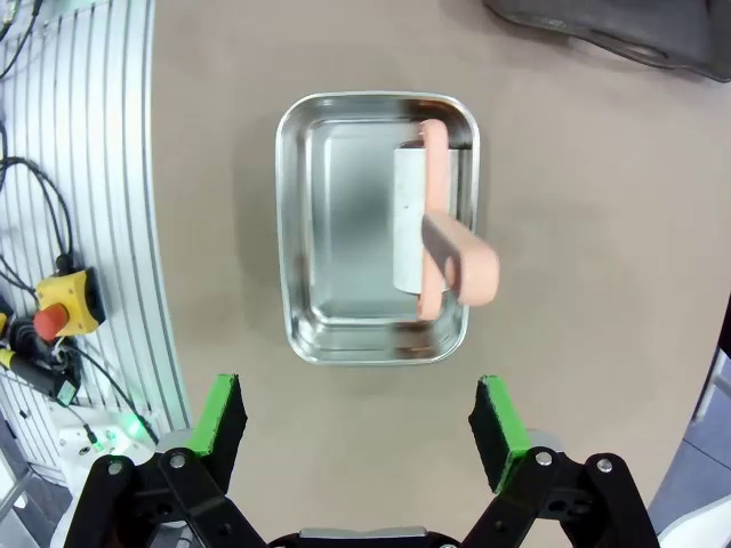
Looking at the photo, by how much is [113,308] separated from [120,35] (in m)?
0.364

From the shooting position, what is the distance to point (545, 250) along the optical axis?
12.87 inches

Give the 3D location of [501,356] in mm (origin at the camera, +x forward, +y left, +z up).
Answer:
(356, -122, -68)

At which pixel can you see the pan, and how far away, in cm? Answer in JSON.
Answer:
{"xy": [310, 228], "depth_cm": 31.6}

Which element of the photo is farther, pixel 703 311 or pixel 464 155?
pixel 703 311

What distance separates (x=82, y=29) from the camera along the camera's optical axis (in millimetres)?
376

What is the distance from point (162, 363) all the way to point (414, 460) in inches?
14.33

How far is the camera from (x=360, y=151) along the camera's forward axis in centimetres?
30.1

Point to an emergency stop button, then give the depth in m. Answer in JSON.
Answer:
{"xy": [51, 314], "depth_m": 0.401}

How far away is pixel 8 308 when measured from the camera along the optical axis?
0.482 meters

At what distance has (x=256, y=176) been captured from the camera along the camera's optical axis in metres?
0.306

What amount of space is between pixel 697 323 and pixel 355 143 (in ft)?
1.335

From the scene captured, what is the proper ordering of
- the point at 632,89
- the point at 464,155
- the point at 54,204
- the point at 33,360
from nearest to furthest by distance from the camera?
the point at 464,155
the point at 632,89
the point at 54,204
the point at 33,360

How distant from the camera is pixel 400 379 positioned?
0.361 meters

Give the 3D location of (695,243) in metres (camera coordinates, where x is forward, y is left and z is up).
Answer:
(0.325, -0.333, 0.039)

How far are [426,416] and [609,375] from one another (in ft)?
0.640

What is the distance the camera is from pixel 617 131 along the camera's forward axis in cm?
29.5

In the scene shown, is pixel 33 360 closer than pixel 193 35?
No

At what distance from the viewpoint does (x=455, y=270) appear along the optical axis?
0.547 ft
